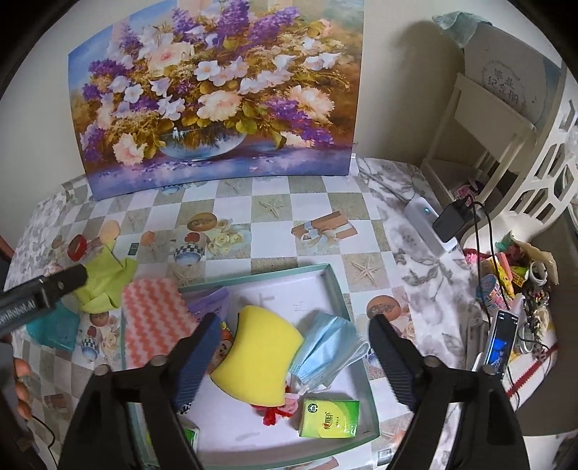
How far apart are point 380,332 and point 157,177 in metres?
0.459

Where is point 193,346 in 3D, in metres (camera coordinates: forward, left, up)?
(0.079, 0.041, -0.037)

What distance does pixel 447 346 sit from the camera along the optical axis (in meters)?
0.254

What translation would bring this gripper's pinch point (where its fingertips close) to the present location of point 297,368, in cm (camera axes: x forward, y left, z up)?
(8.4, -0.4, -8.4)

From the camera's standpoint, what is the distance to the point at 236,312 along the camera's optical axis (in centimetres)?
27.0

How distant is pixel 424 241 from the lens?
0.349 meters

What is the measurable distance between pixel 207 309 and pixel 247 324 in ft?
0.194

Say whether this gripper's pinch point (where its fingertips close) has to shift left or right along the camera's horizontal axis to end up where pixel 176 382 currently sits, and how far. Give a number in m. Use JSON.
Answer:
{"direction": "left", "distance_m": 0.042}

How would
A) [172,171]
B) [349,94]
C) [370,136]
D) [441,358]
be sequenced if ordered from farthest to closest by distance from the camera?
[370,136], [172,171], [349,94], [441,358]

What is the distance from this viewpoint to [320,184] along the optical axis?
1.304 ft

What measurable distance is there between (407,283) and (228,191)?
340 mm

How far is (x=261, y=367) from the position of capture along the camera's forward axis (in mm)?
197

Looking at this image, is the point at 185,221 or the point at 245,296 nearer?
the point at 245,296

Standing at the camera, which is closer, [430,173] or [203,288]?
[203,288]

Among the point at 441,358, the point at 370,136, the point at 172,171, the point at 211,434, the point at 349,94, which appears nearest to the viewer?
the point at 211,434

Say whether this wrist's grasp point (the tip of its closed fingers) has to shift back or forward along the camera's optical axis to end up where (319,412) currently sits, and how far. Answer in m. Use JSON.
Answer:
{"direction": "forward", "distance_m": 0.065}

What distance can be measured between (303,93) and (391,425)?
51.1 centimetres

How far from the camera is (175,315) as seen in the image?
0.771 ft

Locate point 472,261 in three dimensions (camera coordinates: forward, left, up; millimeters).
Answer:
(331, -352, -14)

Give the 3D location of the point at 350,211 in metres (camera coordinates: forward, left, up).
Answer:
(0.367, -0.099, 0.074)

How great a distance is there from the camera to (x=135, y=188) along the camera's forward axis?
37.4cm

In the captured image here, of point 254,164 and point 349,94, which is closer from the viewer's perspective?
point 349,94

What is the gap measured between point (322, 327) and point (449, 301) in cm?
22.8

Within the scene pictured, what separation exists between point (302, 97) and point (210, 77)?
160mm

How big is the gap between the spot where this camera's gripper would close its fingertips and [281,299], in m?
0.157

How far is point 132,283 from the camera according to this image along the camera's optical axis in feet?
0.779

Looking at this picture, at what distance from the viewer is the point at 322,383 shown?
0.680 ft
